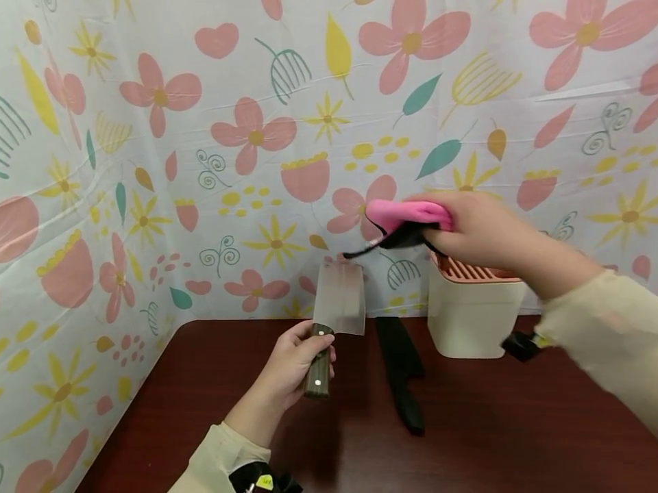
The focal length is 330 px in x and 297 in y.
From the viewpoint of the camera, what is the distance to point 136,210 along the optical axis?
1.968 ft

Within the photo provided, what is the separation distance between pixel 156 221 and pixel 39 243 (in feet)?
1.158

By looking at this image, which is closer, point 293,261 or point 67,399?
point 67,399

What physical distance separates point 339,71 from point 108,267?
1.579 feet

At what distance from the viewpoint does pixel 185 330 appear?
2.542 ft

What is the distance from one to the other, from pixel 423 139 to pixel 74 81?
0.550 metres

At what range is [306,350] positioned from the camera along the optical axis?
418mm

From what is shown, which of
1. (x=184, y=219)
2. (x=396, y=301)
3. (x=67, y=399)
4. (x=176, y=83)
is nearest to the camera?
(x=67, y=399)

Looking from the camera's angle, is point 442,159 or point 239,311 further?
point 239,311

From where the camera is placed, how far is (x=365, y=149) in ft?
1.882

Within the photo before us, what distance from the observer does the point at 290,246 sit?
67.7cm

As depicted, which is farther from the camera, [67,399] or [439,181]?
[439,181]

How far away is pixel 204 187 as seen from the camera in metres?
0.608

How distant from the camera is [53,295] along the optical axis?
1.050 feet

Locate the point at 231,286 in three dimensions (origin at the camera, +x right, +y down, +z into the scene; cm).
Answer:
(-23.0, 10.6, 74.3)

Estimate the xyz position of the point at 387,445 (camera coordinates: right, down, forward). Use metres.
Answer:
(0.085, 0.331, 0.503)

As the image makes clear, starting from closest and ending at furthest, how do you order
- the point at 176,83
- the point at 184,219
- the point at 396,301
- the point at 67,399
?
1. the point at 67,399
2. the point at 176,83
3. the point at 184,219
4. the point at 396,301

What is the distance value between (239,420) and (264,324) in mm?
534

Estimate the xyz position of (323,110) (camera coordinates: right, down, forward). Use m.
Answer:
(-0.010, -0.242, 0.526)

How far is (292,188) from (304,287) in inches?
10.46

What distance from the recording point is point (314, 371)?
41.3cm

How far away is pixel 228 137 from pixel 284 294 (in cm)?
39.7

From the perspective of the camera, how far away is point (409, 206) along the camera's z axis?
0.386 m
